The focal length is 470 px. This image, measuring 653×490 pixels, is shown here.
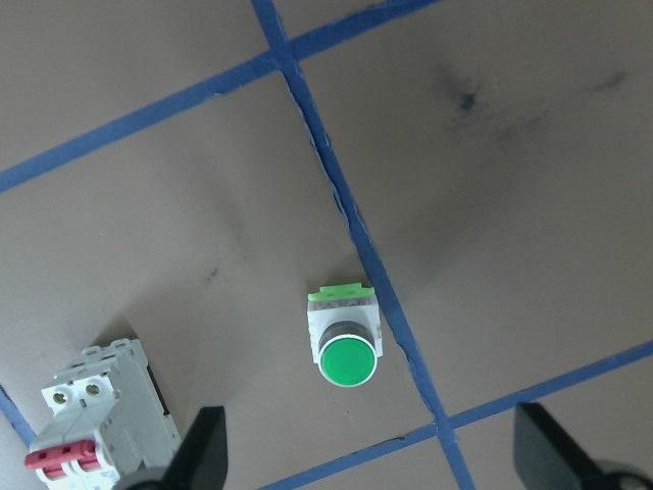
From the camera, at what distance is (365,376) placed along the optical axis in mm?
217

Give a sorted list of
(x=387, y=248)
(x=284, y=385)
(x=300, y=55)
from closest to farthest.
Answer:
1. (x=300, y=55)
2. (x=387, y=248)
3. (x=284, y=385)

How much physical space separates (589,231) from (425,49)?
5.35 inches

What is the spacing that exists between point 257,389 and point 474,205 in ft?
0.548

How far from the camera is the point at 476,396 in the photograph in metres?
0.290

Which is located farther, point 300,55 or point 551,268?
point 551,268

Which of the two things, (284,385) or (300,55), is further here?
(284,385)

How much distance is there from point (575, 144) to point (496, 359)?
0.430 ft

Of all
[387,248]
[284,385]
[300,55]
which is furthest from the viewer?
[284,385]

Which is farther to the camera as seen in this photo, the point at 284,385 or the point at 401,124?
the point at 284,385

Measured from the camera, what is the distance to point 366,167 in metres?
0.253

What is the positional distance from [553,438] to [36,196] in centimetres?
26.4

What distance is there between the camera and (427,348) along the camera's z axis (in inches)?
11.06

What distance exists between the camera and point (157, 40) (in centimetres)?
23.5

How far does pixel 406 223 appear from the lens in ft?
0.857

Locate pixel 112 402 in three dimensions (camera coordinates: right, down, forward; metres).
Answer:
(-0.110, 0.080, 0.235)

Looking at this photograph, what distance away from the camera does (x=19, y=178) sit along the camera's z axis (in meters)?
0.250

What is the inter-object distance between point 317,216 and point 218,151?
6.3 cm

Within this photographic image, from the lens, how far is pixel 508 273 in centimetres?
27.0

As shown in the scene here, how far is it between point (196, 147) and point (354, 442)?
0.201 metres

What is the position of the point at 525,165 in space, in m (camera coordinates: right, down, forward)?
(0.105, -0.041, 0.255)

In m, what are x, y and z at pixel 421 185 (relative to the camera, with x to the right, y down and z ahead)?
(0.049, -0.031, 0.256)

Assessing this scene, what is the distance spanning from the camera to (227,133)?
24.7cm
